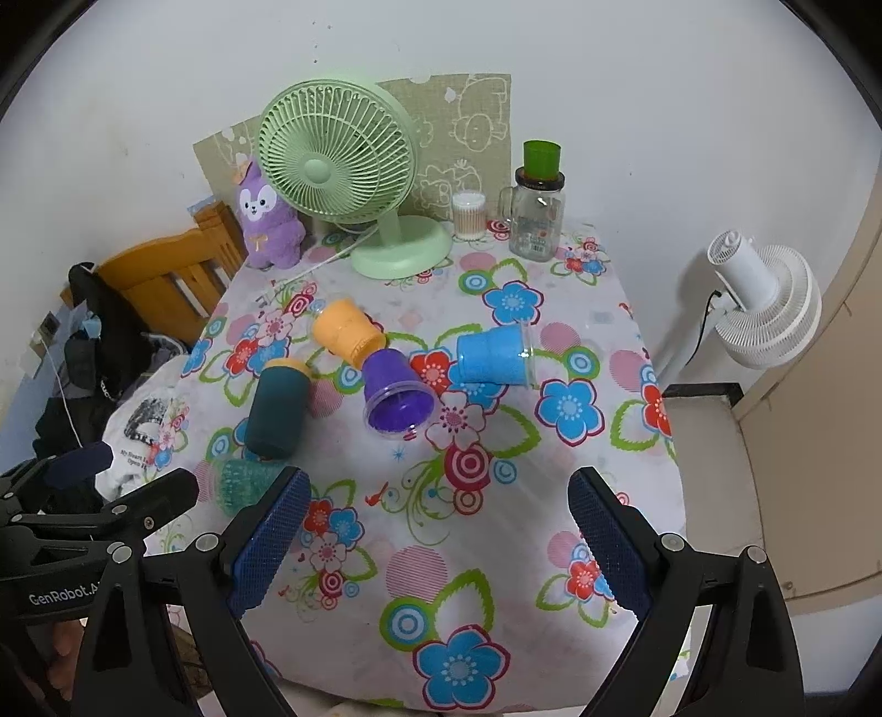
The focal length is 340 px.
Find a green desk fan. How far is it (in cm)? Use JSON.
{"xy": [338, 145], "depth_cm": 29.2}
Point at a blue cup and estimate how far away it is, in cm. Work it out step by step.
Location: (497, 354)
Opposite edges: (457, 359), (533, 354)
Span in pixels = sqrt((533 - 457)^2 + (359 - 354)^2) = 76 px
True span ≈ 8.0 cm
Depth = focal length * true span / span in pixels = 340 * 8.0 / 76 = 35.8 cm
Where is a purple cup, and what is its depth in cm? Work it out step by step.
Location: (399, 404)
Opposite edges: (363, 363), (416, 428)
Span in pixels = sqrt((416 - 363)^2 + (428 - 363)^2) = 84 px
True span ≈ 8.9 cm
Depth = focal length * true span / span in pixels = 340 * 8.9 / 84 = 36.0 cm
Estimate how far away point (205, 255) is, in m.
0.602
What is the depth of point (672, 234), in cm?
55.6
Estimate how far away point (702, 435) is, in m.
1.018
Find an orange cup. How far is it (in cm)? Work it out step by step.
Location: (341, 327)
Opposite edges: (329, 350), (365, 316)
Span in pixels = sqrt((365 - 329)^2 + (350 - 316)^2) = 50 px
True span ≈ 6.0 cm
Depth = focal length * true span / span in pixels = 340 * 6.0 / 50 = 40.8 cm
